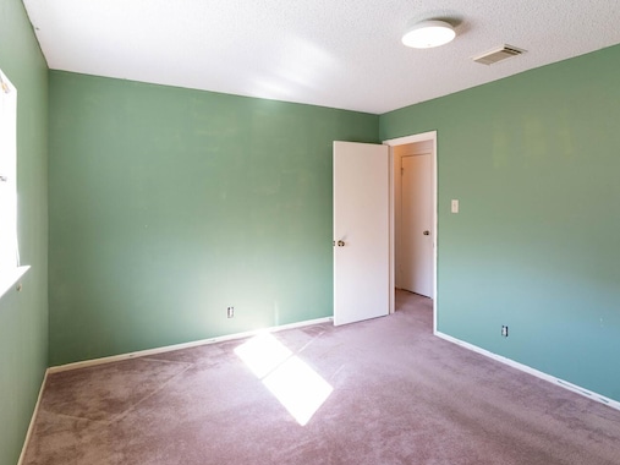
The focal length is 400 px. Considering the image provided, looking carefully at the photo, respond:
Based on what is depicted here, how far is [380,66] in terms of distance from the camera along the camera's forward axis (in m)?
3.15

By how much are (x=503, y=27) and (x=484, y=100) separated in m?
1.22

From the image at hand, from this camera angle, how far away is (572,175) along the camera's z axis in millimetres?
2840

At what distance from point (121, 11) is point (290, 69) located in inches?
50.6

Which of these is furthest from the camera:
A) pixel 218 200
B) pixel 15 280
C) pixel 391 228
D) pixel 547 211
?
pixel 391 228

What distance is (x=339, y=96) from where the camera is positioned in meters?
4.08

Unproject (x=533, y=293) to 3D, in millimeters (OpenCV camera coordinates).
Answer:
(1843, 497, 3174)

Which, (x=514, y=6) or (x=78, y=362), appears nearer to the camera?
(x=514, y=6)

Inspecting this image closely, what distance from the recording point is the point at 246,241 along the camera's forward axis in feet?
13.6

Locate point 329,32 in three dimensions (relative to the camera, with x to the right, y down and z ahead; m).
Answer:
(0.13, -1.27, 2.52)

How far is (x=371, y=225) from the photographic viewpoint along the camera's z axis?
4697mm

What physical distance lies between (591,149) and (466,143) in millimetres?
1173

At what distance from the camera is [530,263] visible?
3194mm

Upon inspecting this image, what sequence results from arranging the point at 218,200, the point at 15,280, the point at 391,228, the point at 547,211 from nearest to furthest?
the point at 15,280
the point at 547,211
the point at 218,200
the point at 391,228

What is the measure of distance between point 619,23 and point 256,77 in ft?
8.53

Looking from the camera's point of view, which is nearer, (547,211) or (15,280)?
(15,280)

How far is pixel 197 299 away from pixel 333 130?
2372 mm

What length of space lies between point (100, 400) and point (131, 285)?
3.43ft

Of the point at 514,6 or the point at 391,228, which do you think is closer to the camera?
the point at 514,6

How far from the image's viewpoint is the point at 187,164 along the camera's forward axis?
150 inches

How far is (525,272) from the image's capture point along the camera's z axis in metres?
3.24

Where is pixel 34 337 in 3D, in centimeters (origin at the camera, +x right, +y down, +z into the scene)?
(-180, 69, 275)

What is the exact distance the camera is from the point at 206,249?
3934 millimetres
